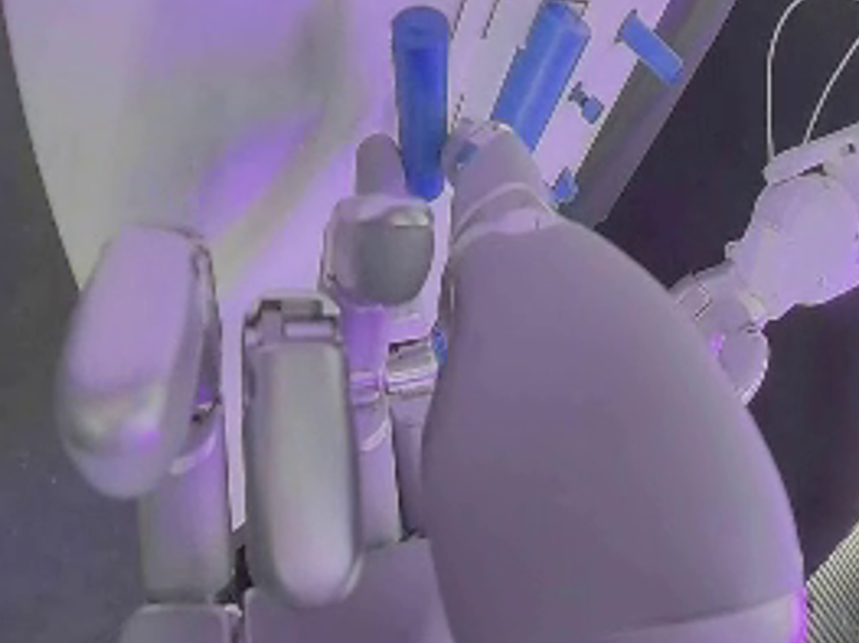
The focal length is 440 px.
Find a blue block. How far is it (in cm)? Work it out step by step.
Location: (537, 76)
Opposite edges: (514, 59), (567, 86)
Size in the image = sqrt((567 - 514)^2 + (86 - 59)^2) = 59 px
Physical size: about 2.4 cm
Depth = focal length * physical size / size in the image = 440 * 2.4 / 59 = 17.9 cm
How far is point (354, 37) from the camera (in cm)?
11.8
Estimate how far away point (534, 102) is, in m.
0.17
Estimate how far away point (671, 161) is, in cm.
78.7
